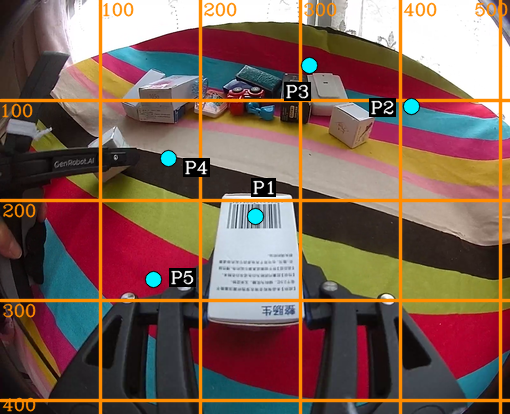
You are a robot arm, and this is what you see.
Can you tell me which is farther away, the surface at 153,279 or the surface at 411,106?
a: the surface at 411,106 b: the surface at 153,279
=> a: the surface at 411,106
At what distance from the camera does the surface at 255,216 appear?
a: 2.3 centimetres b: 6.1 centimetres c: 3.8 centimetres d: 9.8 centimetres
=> d: 9.8 centimetres
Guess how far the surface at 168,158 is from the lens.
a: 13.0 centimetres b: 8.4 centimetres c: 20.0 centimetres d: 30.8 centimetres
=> c: 20.0 centimetres
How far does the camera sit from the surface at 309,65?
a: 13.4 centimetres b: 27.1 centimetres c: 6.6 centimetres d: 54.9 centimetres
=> b: 27.1 centimetres
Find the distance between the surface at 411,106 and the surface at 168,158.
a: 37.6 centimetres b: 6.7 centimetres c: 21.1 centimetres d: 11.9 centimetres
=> a: 37.6 centimetres
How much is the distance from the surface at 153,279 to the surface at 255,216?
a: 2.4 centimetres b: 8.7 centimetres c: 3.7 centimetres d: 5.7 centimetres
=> b: 8.7 centimetres
